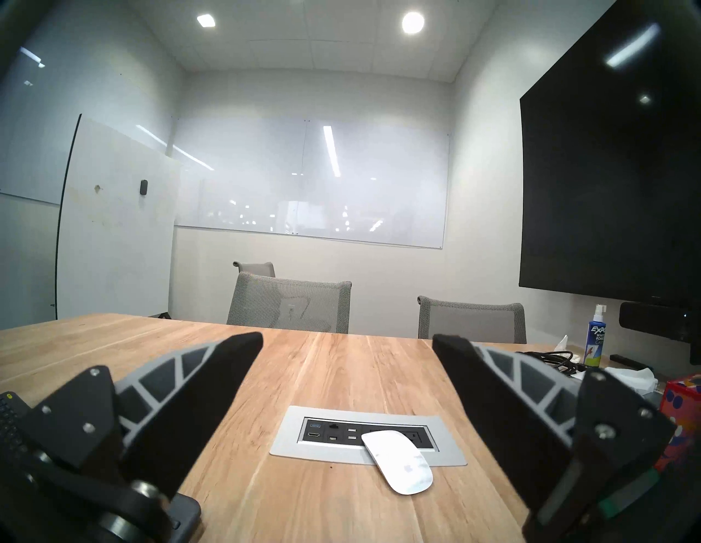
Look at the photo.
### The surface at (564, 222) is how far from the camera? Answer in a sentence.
That's 0.90m.

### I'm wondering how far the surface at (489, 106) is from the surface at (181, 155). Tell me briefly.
Around 3.00m.

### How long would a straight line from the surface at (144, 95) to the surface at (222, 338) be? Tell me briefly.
2.82m or so.

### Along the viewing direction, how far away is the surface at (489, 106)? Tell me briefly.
Approximately 1.79m.

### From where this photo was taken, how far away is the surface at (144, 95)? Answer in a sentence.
The depth is 2.14m.

